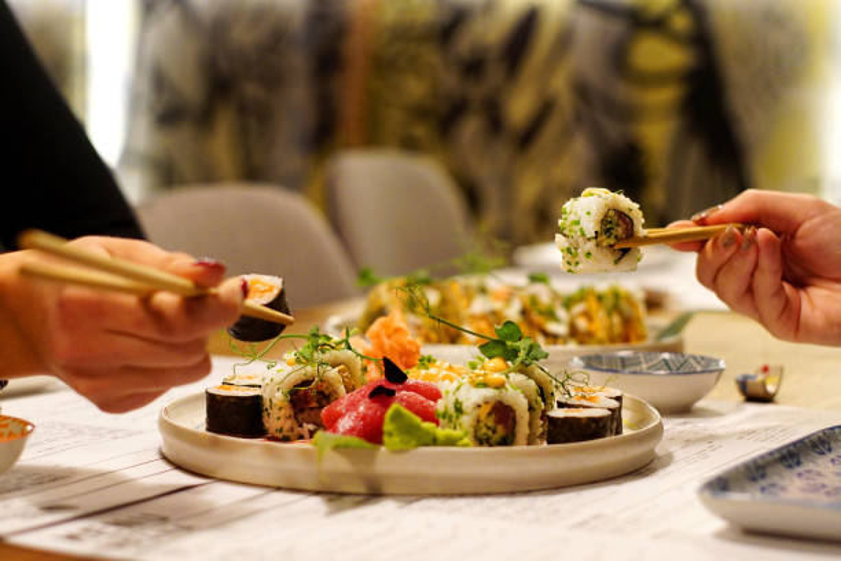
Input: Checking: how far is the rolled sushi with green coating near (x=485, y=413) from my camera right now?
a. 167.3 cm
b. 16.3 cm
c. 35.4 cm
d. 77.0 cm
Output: d
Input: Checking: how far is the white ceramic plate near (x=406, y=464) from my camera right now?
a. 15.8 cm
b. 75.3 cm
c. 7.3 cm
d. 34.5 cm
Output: b
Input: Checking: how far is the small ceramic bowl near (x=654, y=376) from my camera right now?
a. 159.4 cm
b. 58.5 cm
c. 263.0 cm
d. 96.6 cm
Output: d
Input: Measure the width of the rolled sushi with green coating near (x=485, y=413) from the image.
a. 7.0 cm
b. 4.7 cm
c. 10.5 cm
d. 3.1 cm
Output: b
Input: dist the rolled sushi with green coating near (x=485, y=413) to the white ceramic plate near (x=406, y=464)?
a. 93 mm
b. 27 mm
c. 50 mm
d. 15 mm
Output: c
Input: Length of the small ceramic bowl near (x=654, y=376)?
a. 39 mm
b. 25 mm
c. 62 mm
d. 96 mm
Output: d
